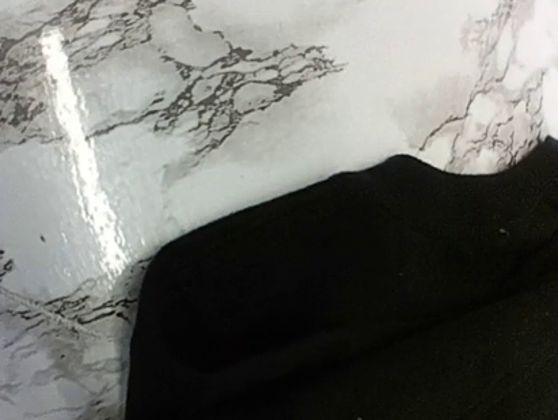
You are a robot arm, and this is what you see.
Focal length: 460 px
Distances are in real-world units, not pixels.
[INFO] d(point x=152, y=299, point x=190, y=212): 3 cm.
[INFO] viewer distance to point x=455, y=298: 17 cm.
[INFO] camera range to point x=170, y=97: 13 cm.
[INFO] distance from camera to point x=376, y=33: 16 cm.
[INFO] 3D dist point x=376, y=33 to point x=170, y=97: 8 cm.
